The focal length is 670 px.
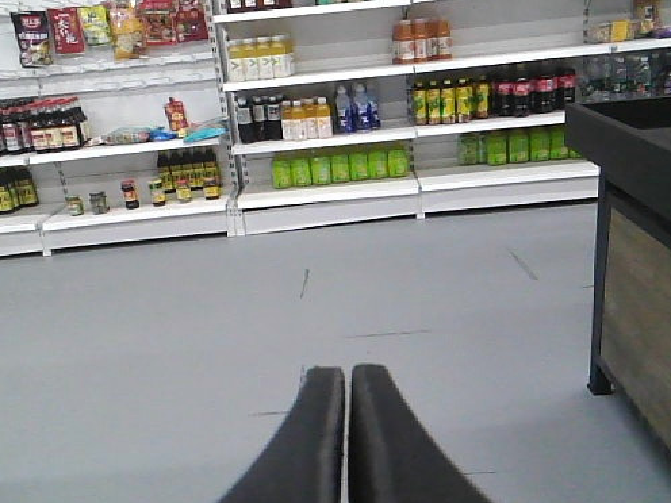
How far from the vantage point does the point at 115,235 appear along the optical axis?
322.0 centimetres

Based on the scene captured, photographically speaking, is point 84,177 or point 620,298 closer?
point 620,298

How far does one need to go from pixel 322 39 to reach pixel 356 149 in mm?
560

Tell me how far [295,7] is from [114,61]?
924mm

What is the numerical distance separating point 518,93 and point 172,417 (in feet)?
7.205

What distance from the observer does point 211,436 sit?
67.40 inches

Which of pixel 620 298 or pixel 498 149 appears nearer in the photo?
pixel 620 298

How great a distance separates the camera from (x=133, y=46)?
127.69 inches

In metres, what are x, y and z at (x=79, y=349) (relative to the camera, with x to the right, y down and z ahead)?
(-0.855, 0.328, 2.257)

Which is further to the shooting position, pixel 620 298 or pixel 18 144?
pixel 18 144

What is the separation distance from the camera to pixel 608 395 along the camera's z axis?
171.4 cm

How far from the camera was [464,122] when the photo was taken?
3190 millimetres

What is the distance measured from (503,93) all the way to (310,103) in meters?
0.922

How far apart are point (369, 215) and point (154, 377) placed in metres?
1.483

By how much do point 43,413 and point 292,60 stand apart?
1.962m

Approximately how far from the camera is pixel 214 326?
7.577 ft

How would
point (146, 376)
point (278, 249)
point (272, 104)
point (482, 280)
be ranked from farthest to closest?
point (272, 104), point (278, 249), point (482, 280), point (146, 376)

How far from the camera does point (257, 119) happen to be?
126.87 inches

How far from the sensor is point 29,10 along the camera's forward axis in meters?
3.204

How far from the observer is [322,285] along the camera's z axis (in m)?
2.557

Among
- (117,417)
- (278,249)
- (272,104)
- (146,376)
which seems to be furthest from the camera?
(272,104)

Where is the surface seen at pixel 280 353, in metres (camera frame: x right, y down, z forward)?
(-0.171, 0.318, 2.079)

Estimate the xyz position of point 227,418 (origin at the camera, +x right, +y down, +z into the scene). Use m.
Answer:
(-0.284, 0.442, 1.776)
